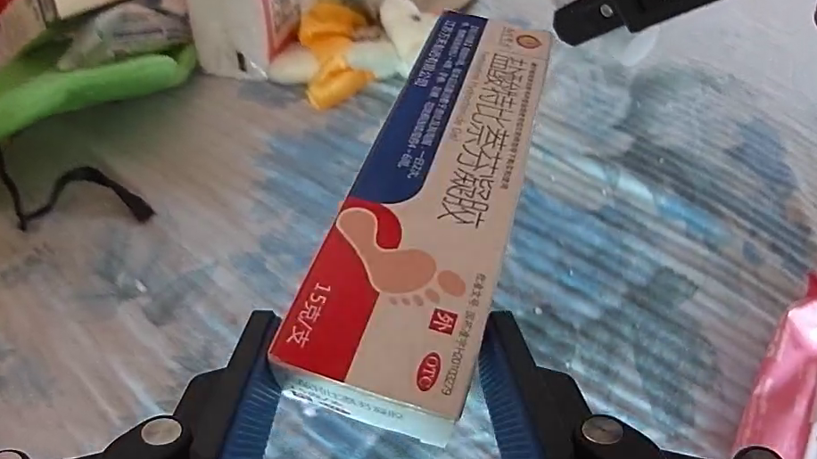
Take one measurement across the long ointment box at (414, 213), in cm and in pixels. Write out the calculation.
Physical size: about 3.7 cm
Opposite edges: (349, 190), (505, 246)
Size in pixels = sqrt((505 - 349)^2 + (246 - 190)^2) = 166 px
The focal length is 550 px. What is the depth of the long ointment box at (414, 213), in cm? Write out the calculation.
Distance = focal length * physical size / size in pixels = 550 * 3.7 / 166 = 12.3 cm
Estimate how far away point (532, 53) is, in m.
0.163
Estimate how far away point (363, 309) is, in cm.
10.7
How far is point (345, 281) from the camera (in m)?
0.111
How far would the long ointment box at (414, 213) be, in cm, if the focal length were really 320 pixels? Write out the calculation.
Distance = focal length * physical size / size in pixels = 320 * 3.7 / 166 = 7.1 cm
